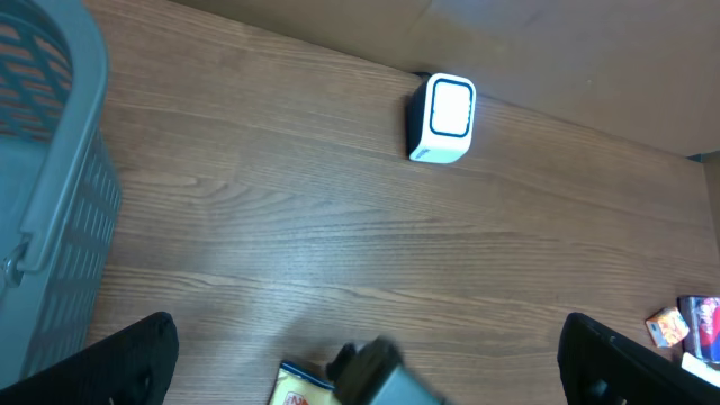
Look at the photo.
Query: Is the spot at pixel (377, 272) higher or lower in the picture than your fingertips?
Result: higher
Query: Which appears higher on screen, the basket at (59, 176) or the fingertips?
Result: the basket at (59, 176)
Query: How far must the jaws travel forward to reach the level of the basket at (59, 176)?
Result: 4.6 in
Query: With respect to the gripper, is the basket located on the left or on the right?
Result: left
